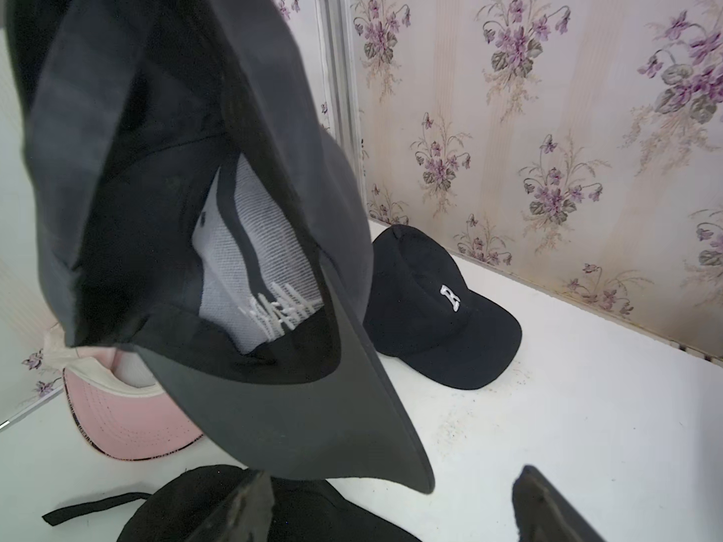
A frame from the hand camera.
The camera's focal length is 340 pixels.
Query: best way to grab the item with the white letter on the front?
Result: pinch it by the brim
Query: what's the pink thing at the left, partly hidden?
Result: a cap
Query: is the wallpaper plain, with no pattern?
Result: no, it has flowers on it
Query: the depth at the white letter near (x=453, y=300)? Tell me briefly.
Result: Roughly 446 mm from the viewpoint.
